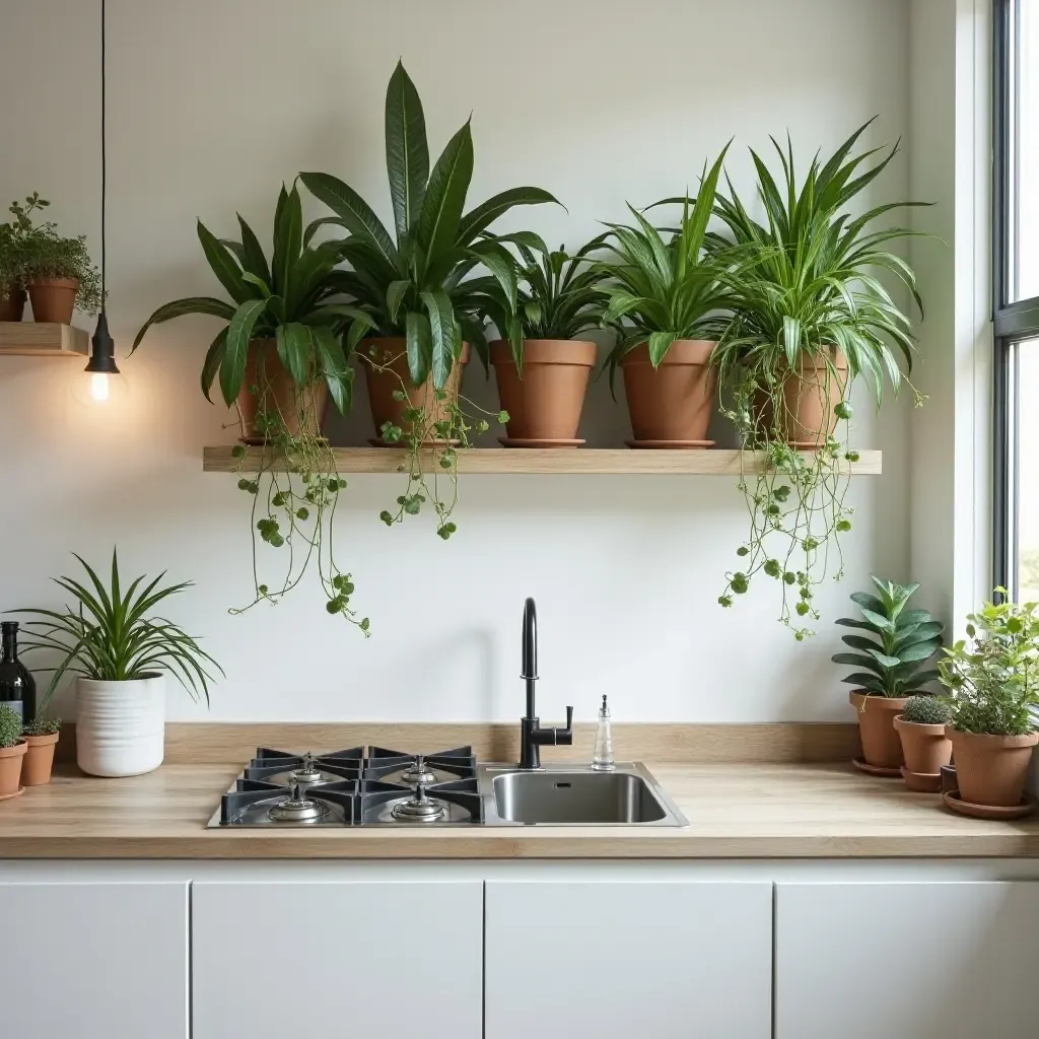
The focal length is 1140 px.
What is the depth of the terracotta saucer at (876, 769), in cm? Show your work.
Opposite edges: (852, 763), (901, 775)
Real size ≈ 11.9 cm
Apparent size = √((901 − 852)² + (775 − 763)²) = 50 px
Distance = focal length × real size ÷ apparent size = 1140 × 11.9 ÷ 50 = 271.3 cm
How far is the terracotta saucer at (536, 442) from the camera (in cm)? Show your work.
Opposite edges: (499, 442), (585, 443)
Real size ≈ 19.7 cm
Apparent size = √((585 − 499)² + (443 − 442)²) = 86 px
Distance = focal length × real size ÷ apparent size = 1140 × 19.7 ÷ 86 = 261.1 cm
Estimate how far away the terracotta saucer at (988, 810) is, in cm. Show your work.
Opposite edges: (943, 803), (1035, 809)
Real size ≈ 18.5 cm
Apparent size = √((1035 − 943)² + (809 − 803)²) = 92 px
Distance = focal length × real size ÷ apparent size = 1140 × 18.5 ÷ 92 = 229.2 cm
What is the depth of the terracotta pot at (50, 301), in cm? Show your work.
Opposite edges: (28, 290), (77, 290)
Real size ≈ 11.2 cm
Apparent size = 77 − 28 = 49 px
Distance = focal length × real size ÷ apparent size = 1140 × 11.2 ÷ 49 = 260.6 cm
